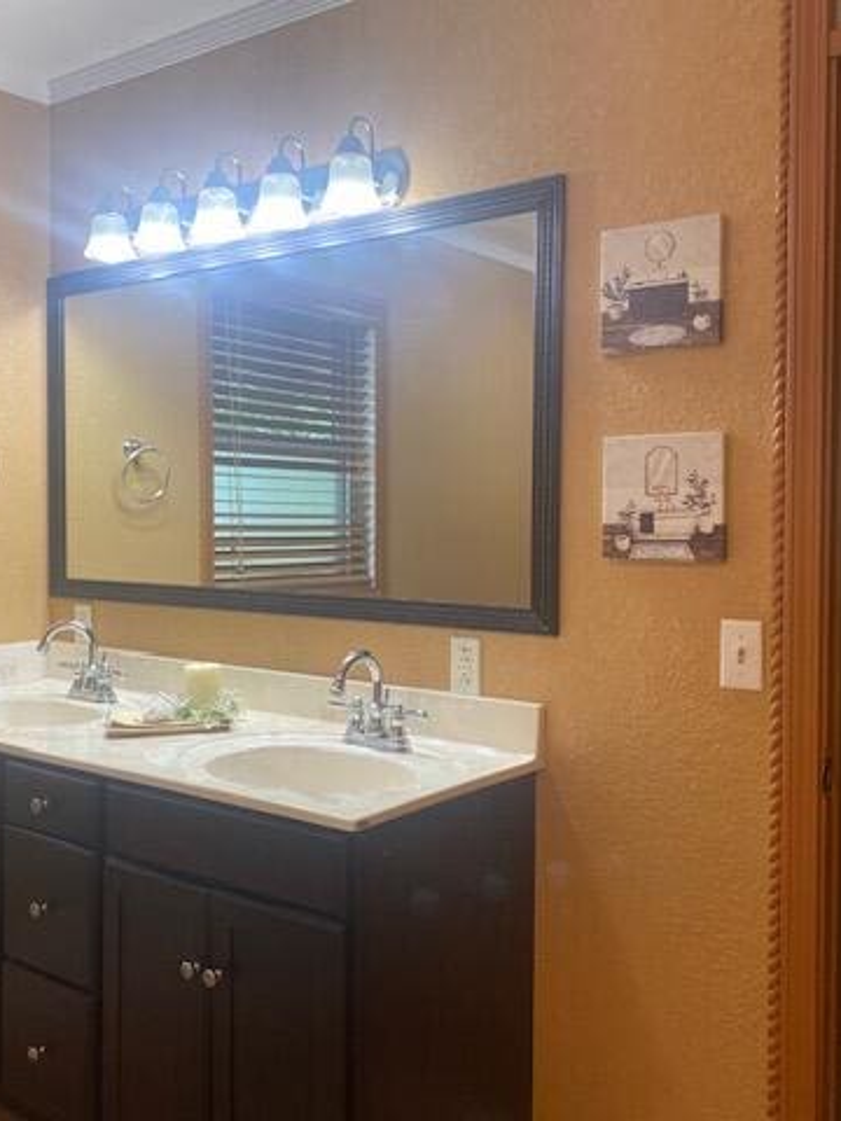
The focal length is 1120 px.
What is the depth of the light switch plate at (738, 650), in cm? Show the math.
Opposite edges: (741, 619), (741, 690)
Actual size ≈ 12.4 cm
Size in the image = 690 - 619 = 71 px
Distance = focal length * actual size / size in the image = 1120 * 12.4 / 71 = 195.6 cm
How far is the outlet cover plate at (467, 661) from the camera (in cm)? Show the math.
Opposite edges: (465, 635), (465, 695)
Actual size ≈ 12.2 cm
Size in the image = 695 - 635 = 60 px
Distance = focal length * actual size / size in the image = 1120 * 12.2 / 60 = 227.7 cm
